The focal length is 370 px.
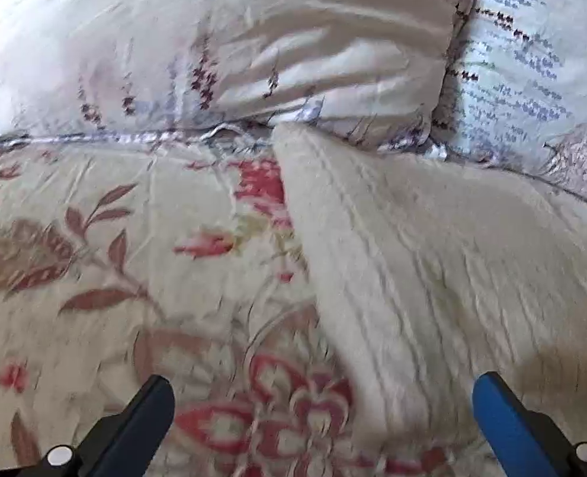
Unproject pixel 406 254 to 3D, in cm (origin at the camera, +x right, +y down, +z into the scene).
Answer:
(4.9, 0.6, 15.4)

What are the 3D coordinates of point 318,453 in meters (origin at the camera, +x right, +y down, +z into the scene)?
(0.009, 0.084, 0.126)

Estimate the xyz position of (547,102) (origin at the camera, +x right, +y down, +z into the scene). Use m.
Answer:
(0.293, -0.172, 0.333)

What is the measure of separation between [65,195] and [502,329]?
289 mm

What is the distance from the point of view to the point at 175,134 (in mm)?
308

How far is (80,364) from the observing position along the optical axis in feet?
0.462

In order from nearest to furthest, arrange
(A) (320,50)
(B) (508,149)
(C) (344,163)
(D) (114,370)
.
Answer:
(D) (114,370) → (C) (344,163) → (A) (320,50) → (B) (508,149)

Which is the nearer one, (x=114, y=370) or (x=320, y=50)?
(x=114, y=370)

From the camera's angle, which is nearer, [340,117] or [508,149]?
[340,117]

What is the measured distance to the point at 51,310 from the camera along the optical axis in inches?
6.27

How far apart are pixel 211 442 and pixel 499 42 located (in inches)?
17.27

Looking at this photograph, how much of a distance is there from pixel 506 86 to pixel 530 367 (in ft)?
1.117

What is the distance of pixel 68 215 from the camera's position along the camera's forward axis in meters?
0.218

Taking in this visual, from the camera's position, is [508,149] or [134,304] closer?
[134,304]

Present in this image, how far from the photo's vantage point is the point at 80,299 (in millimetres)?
169

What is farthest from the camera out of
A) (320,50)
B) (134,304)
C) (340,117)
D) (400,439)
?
(340,117)

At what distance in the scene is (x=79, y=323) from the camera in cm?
15.7

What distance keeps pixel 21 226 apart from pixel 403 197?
25.3 centimetres

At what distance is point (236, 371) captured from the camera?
6.00 inches

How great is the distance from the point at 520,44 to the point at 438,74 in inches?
4.51

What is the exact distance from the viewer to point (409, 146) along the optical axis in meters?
0.348

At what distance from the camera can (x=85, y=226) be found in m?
0.214

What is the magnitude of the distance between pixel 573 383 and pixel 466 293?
0.274 feet
